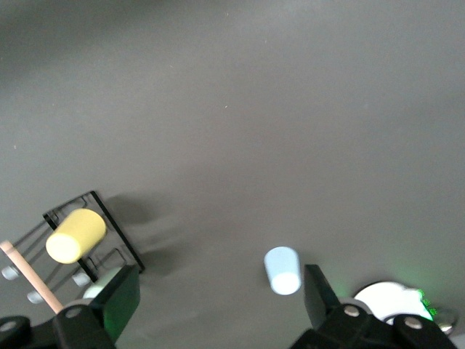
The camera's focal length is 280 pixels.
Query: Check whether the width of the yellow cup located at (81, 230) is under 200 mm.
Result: Yes
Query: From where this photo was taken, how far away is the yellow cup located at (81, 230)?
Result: Approx. 0.502 m
